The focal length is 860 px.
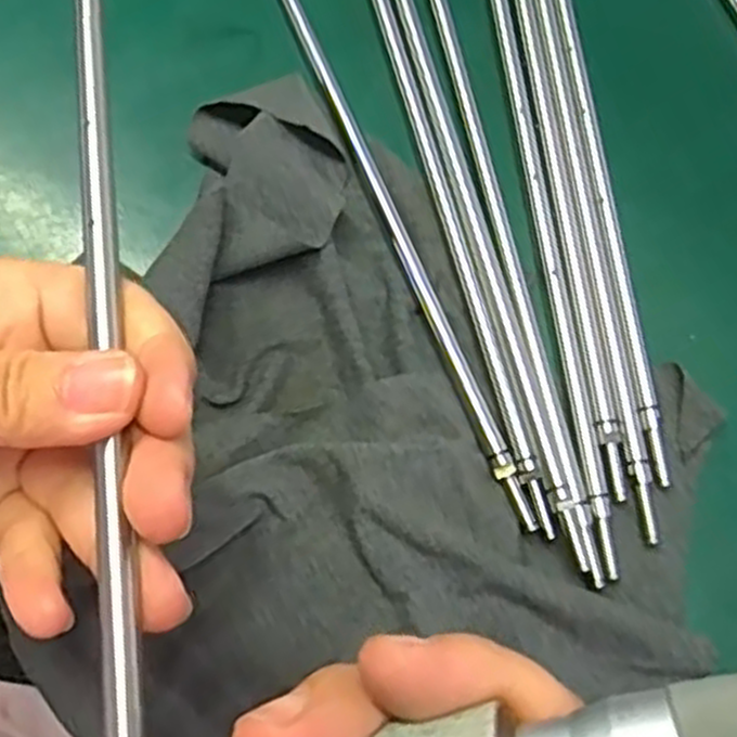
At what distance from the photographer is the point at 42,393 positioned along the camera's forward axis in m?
0.178

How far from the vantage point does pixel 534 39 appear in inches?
13.44

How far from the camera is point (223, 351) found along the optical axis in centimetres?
30.3

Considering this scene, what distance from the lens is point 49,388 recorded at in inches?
7.03

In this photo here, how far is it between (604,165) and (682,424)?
0.104m

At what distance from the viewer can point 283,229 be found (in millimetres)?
301

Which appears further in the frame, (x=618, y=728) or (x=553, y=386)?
(x=553, y=386)

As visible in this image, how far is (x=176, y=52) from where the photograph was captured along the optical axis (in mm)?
342

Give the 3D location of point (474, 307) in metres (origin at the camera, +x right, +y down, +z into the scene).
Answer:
(0.038, -0.022, 0.311)

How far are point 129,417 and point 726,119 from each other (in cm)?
27.3

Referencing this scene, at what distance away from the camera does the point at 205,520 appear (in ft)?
0.922

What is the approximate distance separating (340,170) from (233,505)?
131 mm

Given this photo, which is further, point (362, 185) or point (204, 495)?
point (362, 185)

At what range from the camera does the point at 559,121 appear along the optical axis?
331 mm

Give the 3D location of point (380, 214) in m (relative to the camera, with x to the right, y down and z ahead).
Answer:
(0.005, -0.058, 0.320)

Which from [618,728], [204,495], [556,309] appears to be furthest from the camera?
[556,309]

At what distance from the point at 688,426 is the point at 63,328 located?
0.685ft

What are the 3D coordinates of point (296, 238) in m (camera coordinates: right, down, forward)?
(-0.025, -0.045, 0.299)

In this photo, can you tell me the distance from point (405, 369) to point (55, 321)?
133mm

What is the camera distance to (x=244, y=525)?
0.930 ft

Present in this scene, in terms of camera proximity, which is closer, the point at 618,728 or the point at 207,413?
the point at 618,728

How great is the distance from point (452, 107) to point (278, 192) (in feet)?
0.266

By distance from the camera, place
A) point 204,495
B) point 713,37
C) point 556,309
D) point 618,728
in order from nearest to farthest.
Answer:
1. point 618,728
2. point 204,495
3. point 556,309
4. point 713,37
